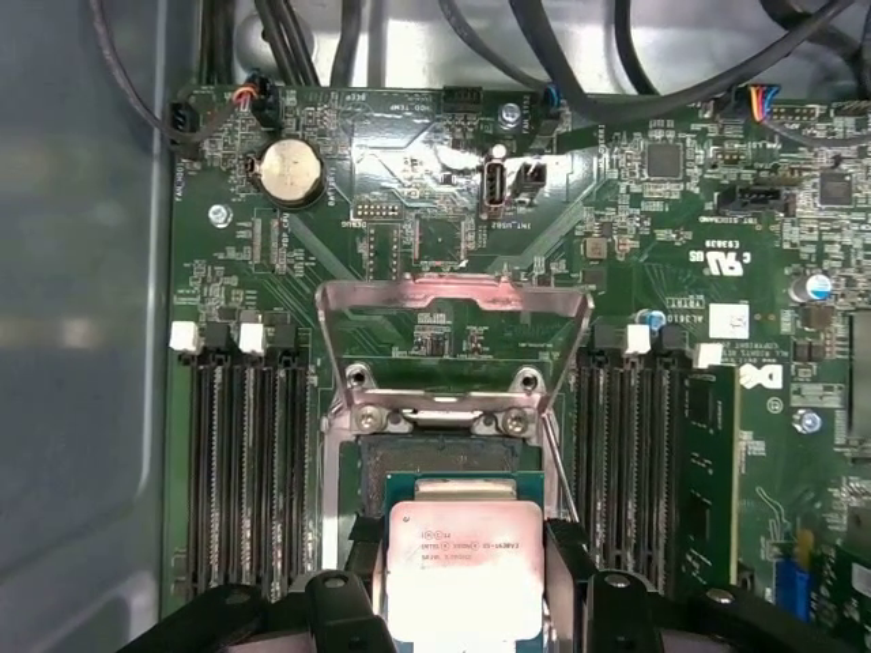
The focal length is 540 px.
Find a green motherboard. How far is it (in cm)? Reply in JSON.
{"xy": [715, 455], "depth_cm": 15.3}
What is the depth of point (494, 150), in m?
0.167
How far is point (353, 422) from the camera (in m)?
0.172
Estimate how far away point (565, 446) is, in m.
0.176
